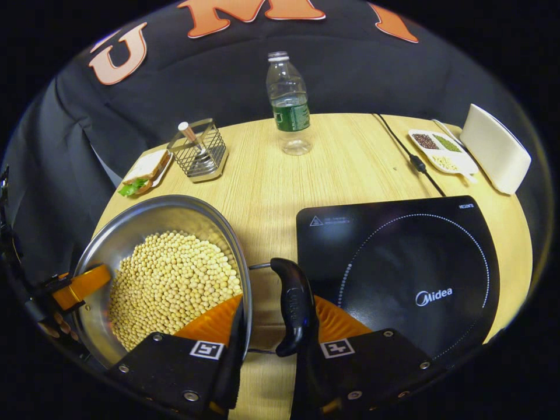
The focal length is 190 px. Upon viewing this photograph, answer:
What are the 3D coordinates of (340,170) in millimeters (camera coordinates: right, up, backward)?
(91, 68, -265)

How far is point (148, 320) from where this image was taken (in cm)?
13.7

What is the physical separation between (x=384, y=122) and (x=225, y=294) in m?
0.492

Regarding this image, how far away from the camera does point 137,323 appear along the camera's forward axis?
0.131 m

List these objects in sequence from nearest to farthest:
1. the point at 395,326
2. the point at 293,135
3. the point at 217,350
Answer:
the point at 217,350 < the point at 395,326 < the point at 293,135

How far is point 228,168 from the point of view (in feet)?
1.032

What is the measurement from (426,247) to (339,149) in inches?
8.86

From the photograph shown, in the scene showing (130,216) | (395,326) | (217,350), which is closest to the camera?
(217,350)

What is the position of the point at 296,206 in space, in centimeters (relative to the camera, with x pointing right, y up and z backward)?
(2.1, 0.5, -23.6)

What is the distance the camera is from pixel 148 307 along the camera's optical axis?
0.149 metres

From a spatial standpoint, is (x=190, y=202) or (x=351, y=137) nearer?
(x=190, y=202)

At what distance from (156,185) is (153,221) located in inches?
7.63

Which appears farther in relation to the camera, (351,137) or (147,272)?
(351,137)

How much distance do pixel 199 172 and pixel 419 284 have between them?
14.15 inches

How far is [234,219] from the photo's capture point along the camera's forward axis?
0.789 ft

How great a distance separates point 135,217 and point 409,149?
0.464m

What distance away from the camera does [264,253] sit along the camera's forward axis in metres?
0.201

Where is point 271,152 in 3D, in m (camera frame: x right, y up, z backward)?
(-0.014, 0.118, -0.323)

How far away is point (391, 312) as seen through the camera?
13.0 centimetres

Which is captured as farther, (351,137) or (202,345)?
(351,137)

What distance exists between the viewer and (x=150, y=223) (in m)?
0.186

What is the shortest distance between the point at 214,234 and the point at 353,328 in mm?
152

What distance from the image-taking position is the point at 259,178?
28.2 cm
